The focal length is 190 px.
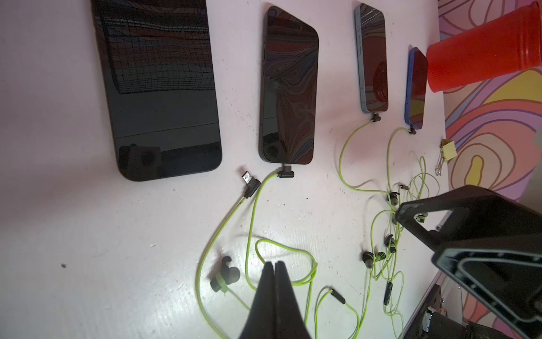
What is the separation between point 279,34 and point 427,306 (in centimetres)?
60.3

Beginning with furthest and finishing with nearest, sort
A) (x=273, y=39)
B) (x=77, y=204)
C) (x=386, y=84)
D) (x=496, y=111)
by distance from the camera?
1. (x=496, y=111)
2. (x=386, y=84)
3. (x=273, y=39)
4. (x=77, y=204)

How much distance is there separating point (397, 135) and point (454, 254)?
0.929 ft

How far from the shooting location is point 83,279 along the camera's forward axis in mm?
120

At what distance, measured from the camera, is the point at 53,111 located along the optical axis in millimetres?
111

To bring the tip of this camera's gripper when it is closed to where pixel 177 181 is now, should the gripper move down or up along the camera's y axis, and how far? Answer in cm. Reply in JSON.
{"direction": "up", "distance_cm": 4.0}

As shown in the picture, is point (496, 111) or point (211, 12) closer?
point (211, 12)

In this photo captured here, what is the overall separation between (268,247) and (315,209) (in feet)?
0.25

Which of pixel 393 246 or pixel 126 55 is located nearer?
pixel 126 55

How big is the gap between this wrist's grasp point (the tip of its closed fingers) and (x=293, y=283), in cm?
14.3

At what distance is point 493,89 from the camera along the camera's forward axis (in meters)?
0.47

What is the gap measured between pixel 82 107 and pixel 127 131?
0.03 metres

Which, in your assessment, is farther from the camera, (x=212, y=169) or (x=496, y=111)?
(x=496, y=111)

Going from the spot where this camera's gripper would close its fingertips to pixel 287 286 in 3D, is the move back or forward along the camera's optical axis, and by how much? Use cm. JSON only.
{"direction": "back", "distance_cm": 2.0}

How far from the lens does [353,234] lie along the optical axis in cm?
28.2

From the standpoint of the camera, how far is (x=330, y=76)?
9.91 inches

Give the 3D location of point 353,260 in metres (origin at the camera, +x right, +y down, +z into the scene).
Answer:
(0.122, 0.131, 0.283)

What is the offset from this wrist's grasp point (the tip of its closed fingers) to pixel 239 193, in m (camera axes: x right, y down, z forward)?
(-0.031, -0.027, 0.084)

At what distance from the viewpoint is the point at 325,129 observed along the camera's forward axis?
0.25 meters

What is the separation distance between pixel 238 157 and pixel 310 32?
16.3 centimetres

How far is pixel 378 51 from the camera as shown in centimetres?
30.1

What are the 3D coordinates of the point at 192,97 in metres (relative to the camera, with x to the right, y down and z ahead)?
(-0.063, -0.051, 0.149)

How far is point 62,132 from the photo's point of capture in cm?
11.4

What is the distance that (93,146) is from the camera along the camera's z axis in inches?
4.78

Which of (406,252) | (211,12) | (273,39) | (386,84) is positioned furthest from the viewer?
(406,252)

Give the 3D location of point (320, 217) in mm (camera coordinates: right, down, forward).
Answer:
(62, 61, 243)

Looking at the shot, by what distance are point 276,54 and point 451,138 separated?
0.64m
